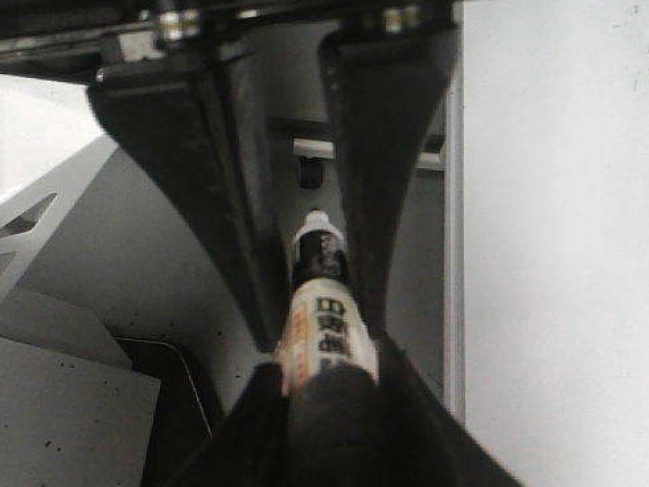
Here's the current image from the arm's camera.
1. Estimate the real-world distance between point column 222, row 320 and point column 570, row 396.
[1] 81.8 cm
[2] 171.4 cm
[1]
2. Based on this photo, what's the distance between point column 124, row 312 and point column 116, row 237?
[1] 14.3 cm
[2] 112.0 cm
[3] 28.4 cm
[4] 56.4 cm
[1]
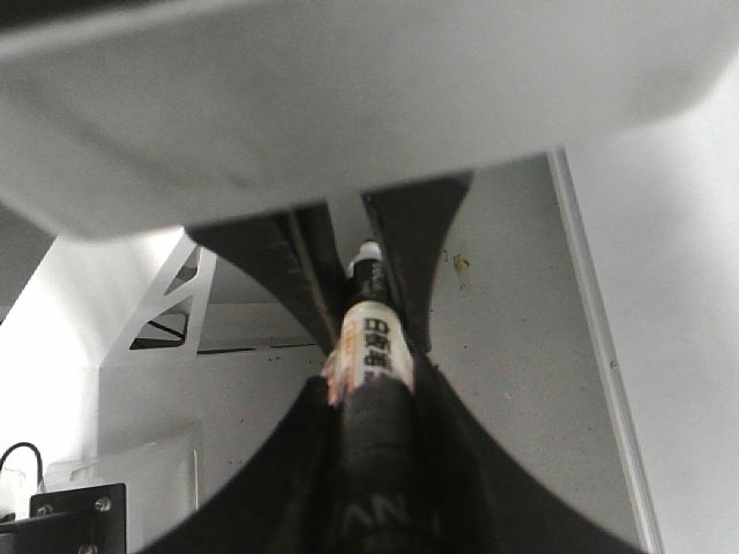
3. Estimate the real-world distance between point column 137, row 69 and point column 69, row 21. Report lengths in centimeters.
0.8 cm
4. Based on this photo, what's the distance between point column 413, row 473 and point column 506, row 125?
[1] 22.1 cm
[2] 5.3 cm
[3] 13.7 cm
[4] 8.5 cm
[2]
